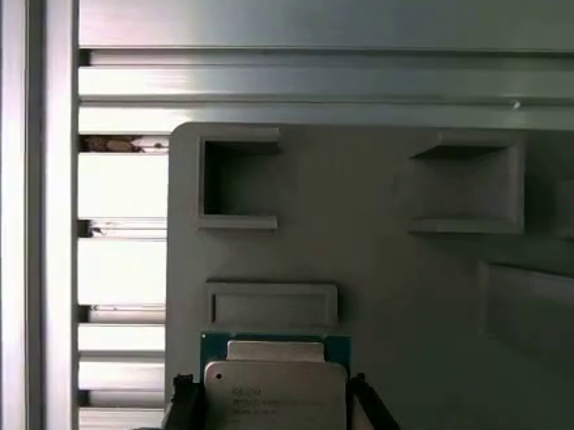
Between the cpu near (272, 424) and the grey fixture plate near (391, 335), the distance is 10 cm.
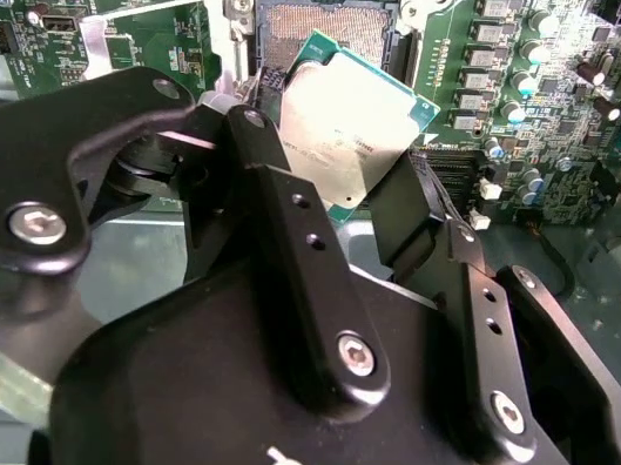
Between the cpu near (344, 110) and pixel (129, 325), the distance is 10 cm.
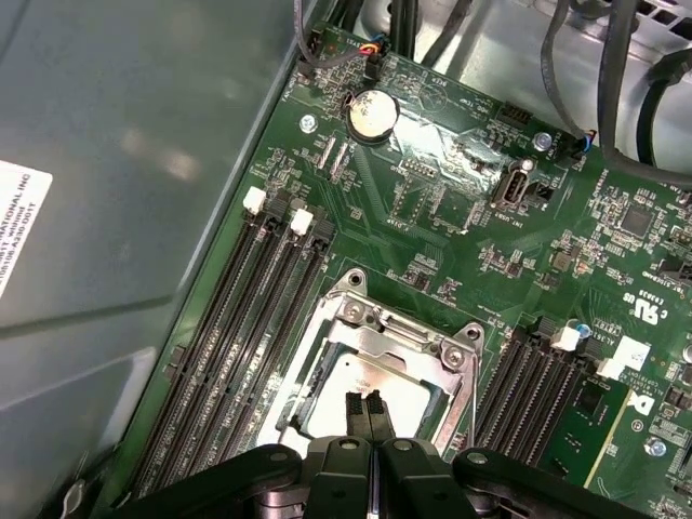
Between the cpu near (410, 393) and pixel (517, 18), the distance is 18 cm.
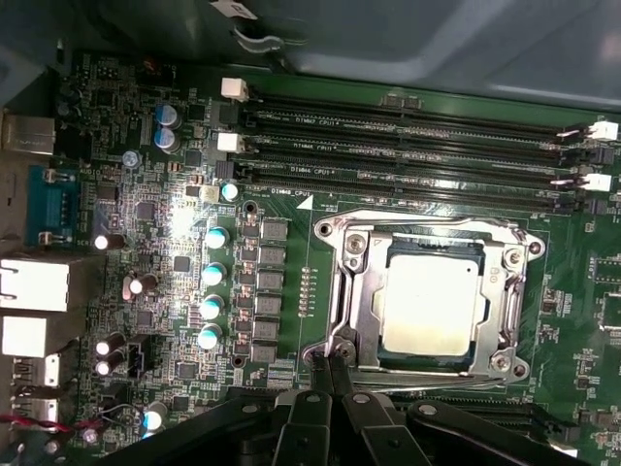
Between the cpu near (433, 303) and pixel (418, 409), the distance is 7 cm.
